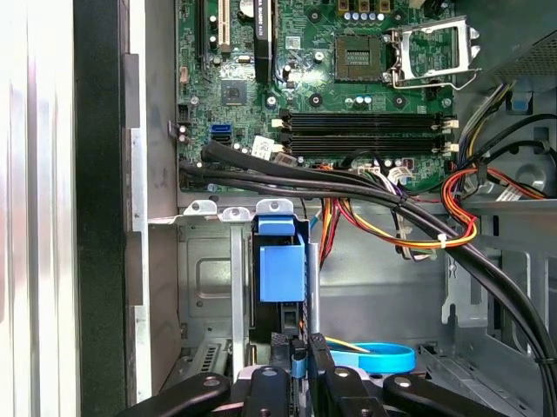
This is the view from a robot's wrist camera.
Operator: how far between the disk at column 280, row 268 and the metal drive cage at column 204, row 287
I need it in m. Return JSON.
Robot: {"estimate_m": 0.171}
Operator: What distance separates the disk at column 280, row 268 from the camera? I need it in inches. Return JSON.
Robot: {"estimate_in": 6.3}
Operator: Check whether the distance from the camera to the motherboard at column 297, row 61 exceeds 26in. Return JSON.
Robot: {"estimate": false}
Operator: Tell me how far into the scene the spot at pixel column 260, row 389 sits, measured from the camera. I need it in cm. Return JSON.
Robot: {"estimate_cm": 9.7}
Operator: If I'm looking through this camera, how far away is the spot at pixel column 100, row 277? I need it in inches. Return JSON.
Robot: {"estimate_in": 5.5}
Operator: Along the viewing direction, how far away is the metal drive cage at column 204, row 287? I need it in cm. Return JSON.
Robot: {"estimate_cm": 31.2}
